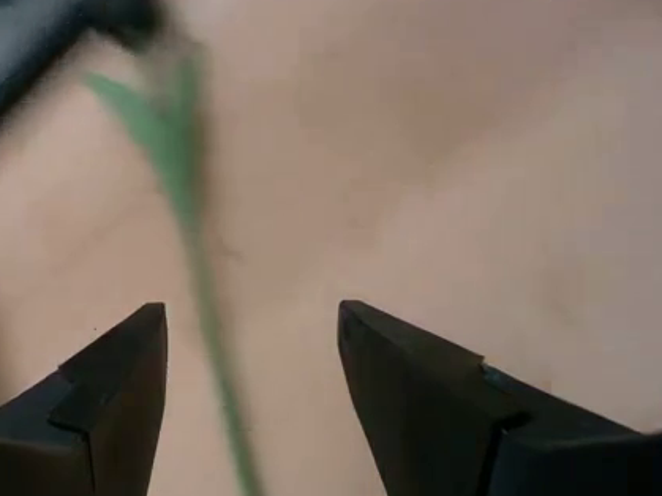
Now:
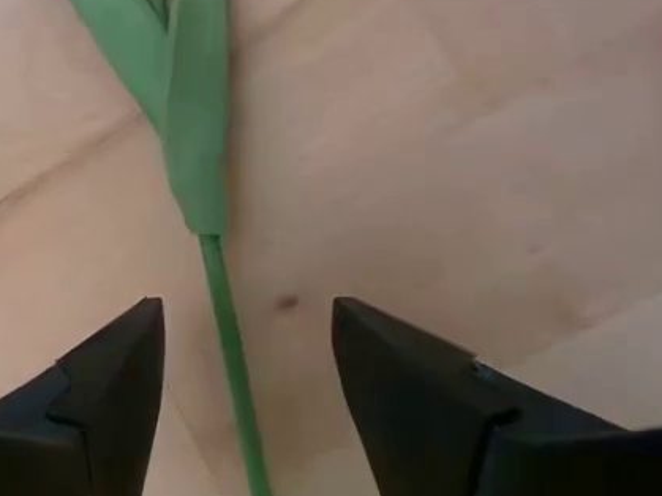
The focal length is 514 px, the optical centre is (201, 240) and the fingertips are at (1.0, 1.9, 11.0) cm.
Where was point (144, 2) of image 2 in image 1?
[159, 117]
